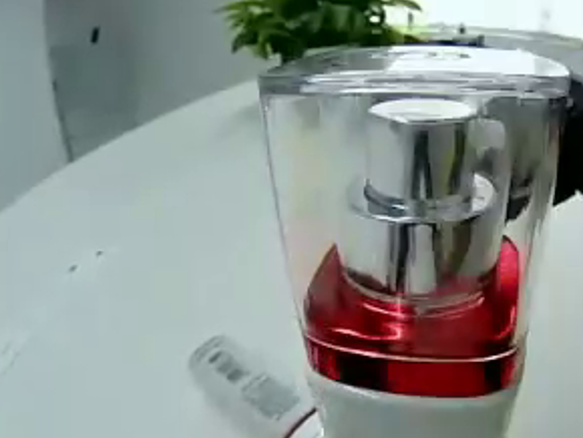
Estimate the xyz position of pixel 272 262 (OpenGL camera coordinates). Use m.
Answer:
(-0.015, -0.033, -0.338)

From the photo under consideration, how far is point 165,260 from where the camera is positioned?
38.0 cm

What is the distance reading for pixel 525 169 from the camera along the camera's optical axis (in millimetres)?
53

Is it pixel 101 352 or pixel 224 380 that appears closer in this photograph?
pixel 224 380

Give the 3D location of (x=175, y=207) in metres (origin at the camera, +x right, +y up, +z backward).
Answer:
(-0.137, 0.018, -0.490)

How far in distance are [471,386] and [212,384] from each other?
167mm

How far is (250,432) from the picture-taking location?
195 mm

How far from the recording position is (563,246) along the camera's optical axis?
0.960 feet

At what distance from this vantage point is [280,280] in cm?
31.4

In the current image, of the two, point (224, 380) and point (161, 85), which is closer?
point (224, 380)

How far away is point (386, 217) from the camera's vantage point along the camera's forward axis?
56mm

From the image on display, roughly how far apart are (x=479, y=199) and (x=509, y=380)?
0.103ft

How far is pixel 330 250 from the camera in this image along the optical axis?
62 mm

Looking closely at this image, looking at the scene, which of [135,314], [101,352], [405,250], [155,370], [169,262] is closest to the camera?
[405,250]

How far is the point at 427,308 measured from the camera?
0.190ft

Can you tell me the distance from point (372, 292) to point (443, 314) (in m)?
0.01

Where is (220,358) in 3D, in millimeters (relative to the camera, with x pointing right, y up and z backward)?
(-39, -68, -208)

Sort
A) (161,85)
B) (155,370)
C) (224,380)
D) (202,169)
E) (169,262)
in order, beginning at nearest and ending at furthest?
(224,380) < (155,370) < (169,262) < (202,169) < (161,85)

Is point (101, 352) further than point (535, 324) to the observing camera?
Yes

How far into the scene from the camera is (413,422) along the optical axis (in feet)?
0.21

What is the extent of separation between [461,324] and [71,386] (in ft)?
0.94
